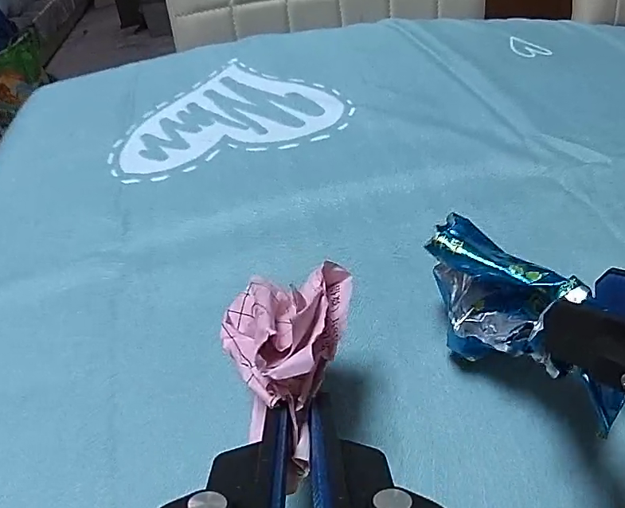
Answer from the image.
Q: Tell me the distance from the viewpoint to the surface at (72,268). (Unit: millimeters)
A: 233mm
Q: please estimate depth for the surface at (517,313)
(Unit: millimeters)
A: 152mm
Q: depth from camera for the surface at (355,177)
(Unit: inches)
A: 10.5in
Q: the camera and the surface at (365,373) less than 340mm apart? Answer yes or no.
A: yes
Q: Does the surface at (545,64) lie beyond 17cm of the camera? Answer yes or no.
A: yes
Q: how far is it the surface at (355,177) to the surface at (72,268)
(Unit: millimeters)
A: 159mm
